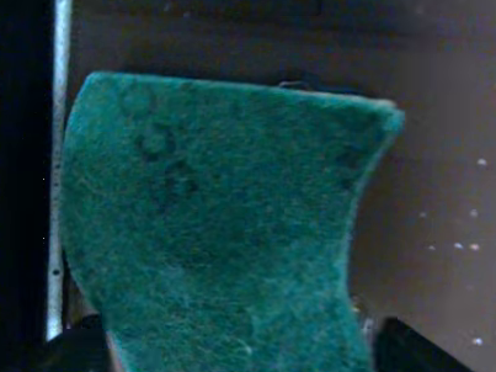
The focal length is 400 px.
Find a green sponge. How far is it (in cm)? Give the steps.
Position in the image: (214, 245)
Endpoints: (62, 241), (347, 257)
Size in pixels = sqrt((347 - 62)^2 + (257 - 241)^2) = 285 px
True size ≈ 6.2 cm
Distance = focal length * true size / size in pixels = 400 * 6.2 / 285 = 8.7 cm
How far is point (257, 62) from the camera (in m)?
0.107
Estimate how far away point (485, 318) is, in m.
0.120
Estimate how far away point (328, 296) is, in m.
0.088
